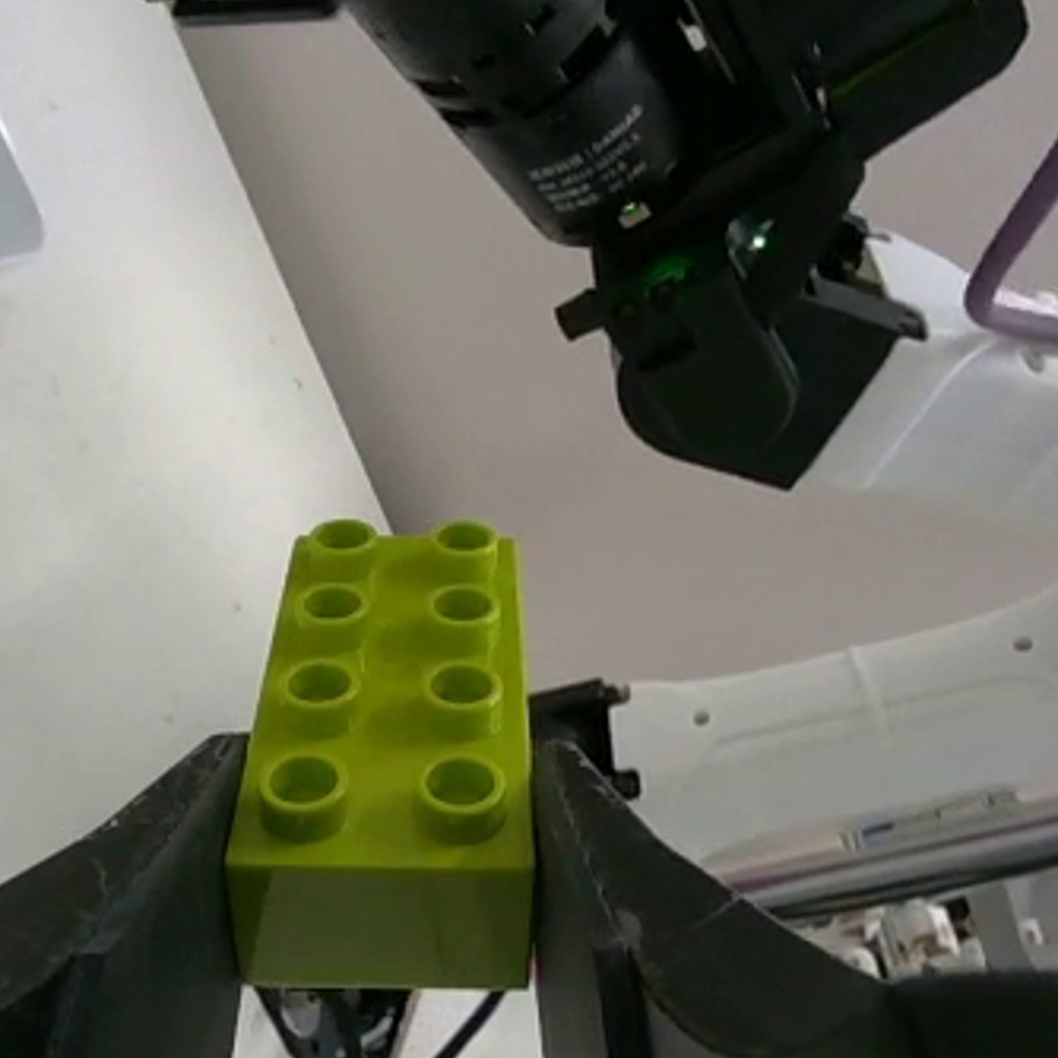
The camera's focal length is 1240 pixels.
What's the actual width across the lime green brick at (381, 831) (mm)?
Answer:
Around 31 millimetres, I'd say.
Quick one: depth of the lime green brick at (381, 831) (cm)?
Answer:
I'd say 12.8 centimetres.
